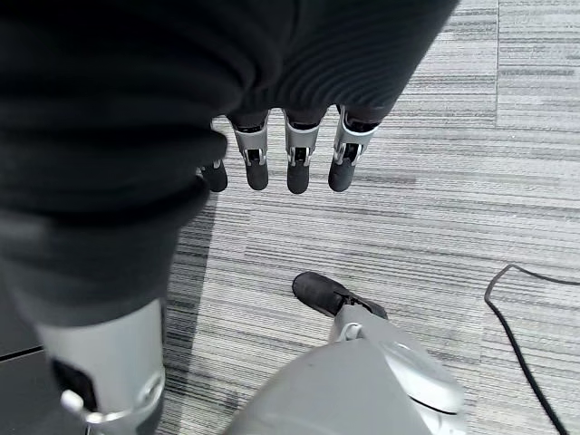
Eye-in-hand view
- what depth is the point at <476, 188> at
Answer in m. Answer in a sentence.
- By my estimate, the point at <476, 188> is 0.515 m from the camera.
- I'd like the distance from the camera to the point at <421, 247>. Answer in m. Answer in a sentence.
- Measured from the camera, the point at <421, 247> is 0.525 m away.
- What distance is the point at <313, 82> from the camera at? Answer in m. Answer in a sentence.
- The point at <313, 82> has a depth from the camera of 0.083 m.
- From the camera, how far is the point at <134, 299>? Answer in m. Answer in a sentence.
- The depth of the point at <134, 299> is 0.064 m.
- what is distance of the point at <456, 292> to the camera
Answer in m. Answer in a sentence.
- Seen from the camera, the point at <456, 292> lies at a depth of 0.506 m.
- What distance separates the point at <134, 299> from the point at <476, 188>? Answer in m. Answer in a sentence.
- The actual distance between the point at <134, 299> and the point at <476, 188> is close to 0.603 m.
